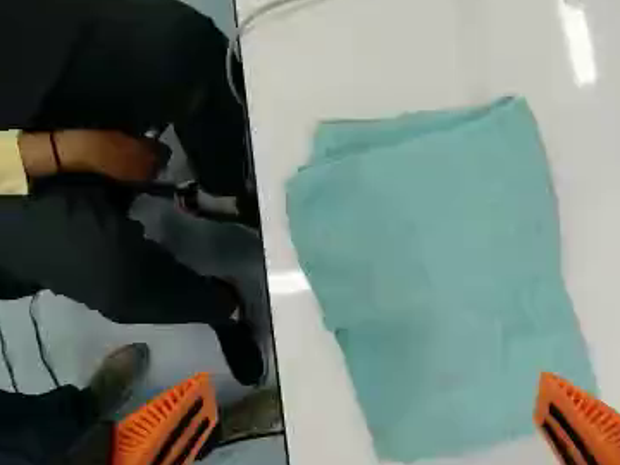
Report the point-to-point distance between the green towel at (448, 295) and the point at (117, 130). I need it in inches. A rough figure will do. 24 inches
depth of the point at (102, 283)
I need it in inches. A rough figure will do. 25 inches
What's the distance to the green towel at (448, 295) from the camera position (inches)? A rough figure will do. 11 inches
